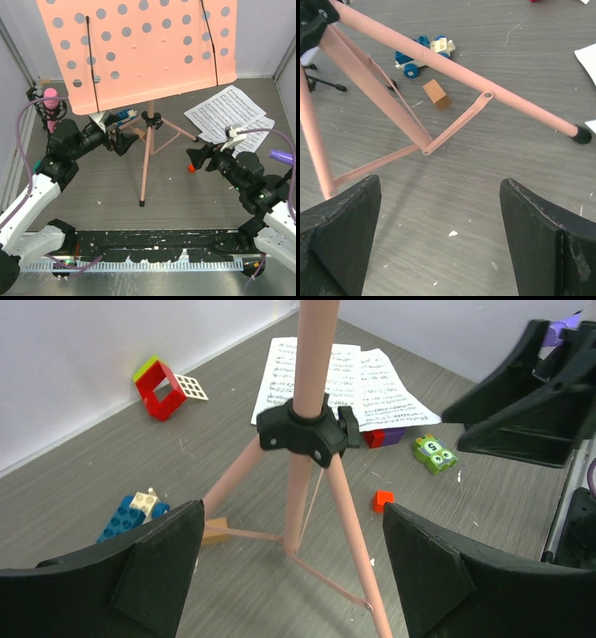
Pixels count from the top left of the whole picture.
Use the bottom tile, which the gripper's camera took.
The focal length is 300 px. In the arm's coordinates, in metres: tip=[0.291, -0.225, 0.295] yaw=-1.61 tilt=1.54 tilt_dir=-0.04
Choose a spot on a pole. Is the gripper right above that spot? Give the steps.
Pole: at (309, 356)
Spot straight below the gripper: (285, 628)
Gap right in the image ~ 0.007 m
Gap up in the image ~ 0.073 m
Image right, in the arm's axes = (cos(yaw), sin(yaw)) = (cos(-1.61), sin(-1.61)) = (-0.039, -0.999)
Image up, in the arm's axes = (-sin(yaw), cos(yaw)) = (0.999, -0.039)
Move = gap right * image right + gap up * image up = 0.007 * (-0.039, -0.999) + 0.073 * (0.999, -0.039) = (0.073, -0.010) m
Goal = tip + move = (0.291, -0.225) + (0.073, -0.010) = (0.364, -0.235) m
Length of the move = sqrt(0.073**2 + (-0.010)**2) = 0.074 m
Lined up (within 0.02 m)? 0.074 >= 0.02, so no
